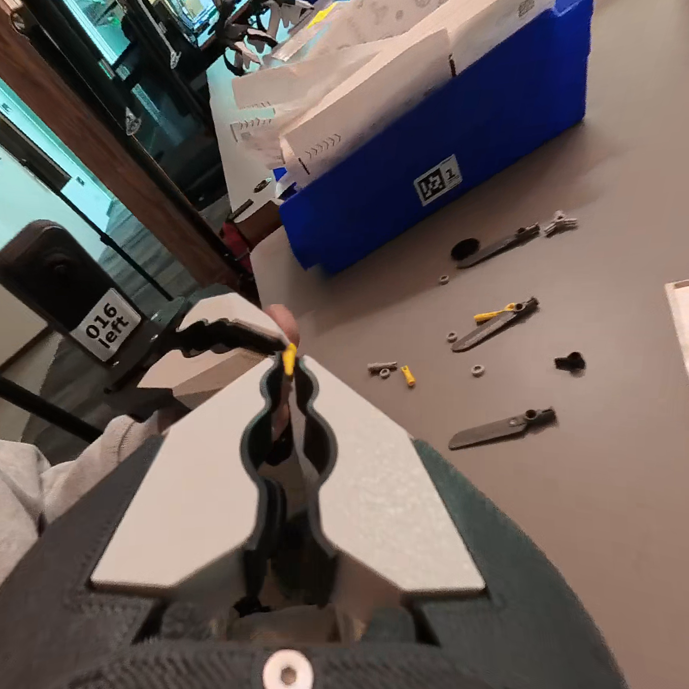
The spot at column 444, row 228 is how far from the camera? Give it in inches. About 16.9 inches
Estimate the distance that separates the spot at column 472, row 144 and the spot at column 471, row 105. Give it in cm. About 3.4 centimetres
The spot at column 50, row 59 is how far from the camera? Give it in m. About 0.562 metres
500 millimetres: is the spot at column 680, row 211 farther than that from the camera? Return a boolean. False
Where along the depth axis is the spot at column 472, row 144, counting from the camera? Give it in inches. About 16.3 inches
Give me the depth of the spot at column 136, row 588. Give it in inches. About 2.2 inches
